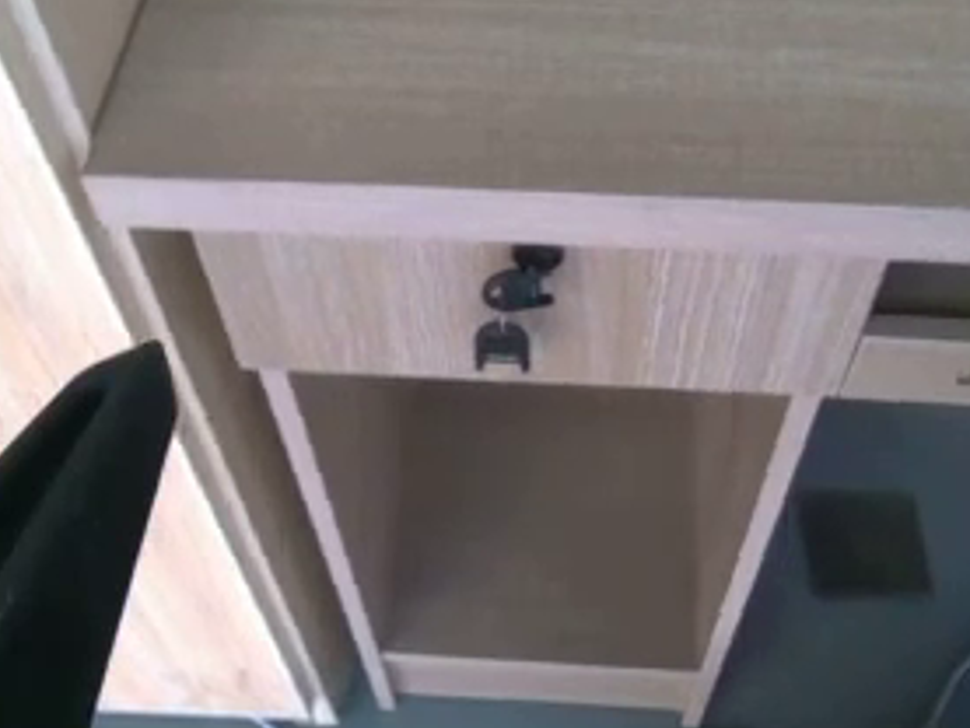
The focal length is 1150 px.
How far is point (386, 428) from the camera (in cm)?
92.3
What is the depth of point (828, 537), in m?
1.123
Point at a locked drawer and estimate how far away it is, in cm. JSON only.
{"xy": [660, 316], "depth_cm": 50.9}
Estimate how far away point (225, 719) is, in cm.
104.7
